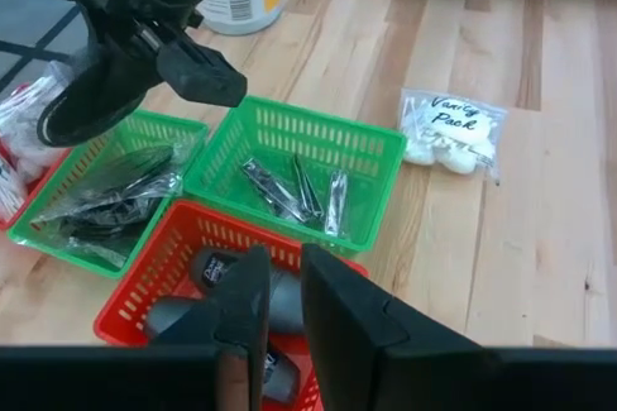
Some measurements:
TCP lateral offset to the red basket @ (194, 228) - Left by 5.7 cm
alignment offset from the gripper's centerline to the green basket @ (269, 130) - Right by 0.6 cm, down by 2.6 cm
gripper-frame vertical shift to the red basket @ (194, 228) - Down by 8.7 cm
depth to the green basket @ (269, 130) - 38.6 cm
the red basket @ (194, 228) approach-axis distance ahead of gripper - 19.9 cm
